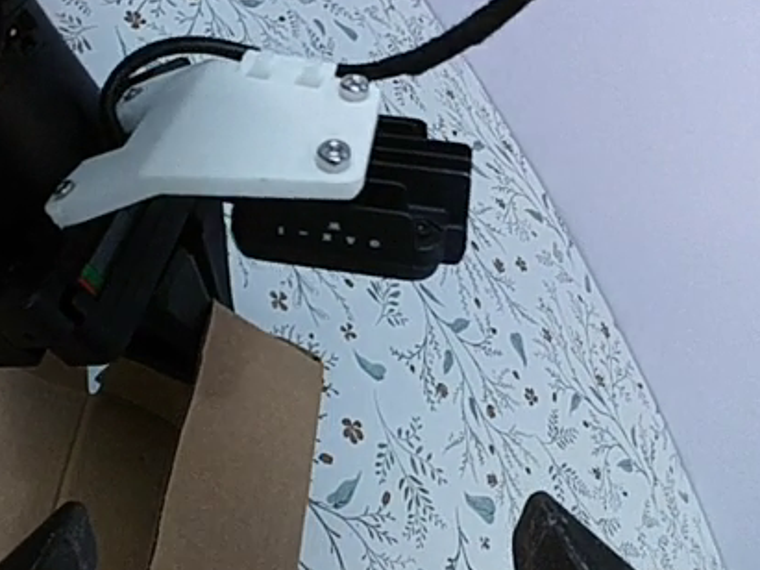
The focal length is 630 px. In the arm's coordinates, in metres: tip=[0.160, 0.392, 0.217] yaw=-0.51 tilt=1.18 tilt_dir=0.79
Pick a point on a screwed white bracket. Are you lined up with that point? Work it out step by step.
Screwed white bracket: pixel (241, 130)
Going straight down, the gripper lands at: (152, 563)
Offset right in the image ≈ -0.015 m, ignoring height (the point only appears right of the landing spot because of the viewpoint)
Offset up in the image ≈ 0.081 m
Image right, in the arm's axes = (cos(yaw), sin(yaw)) = (cos(-0.51), sin(-0.51)) = (0.873, -0.488)
Image up, in the arm's axes = (-sin(yaw), cos(yaw)) = (0.488, 0.873)
Move = offset right × image right + offset up × image up = -0.015 × (0.873, -0.488) + 0.081 × (0.488, 0.873) = (0.026, 0.078) m
New position = tip + move = (0.160, 0.392) + (0.026, 0.078) = (0.186, 0.470) m
Distance to move = √(0.026² + 0.078²) = 0.082 m
Lined up (within 0.02 m)? 0.082 ≥ 0.02, so no
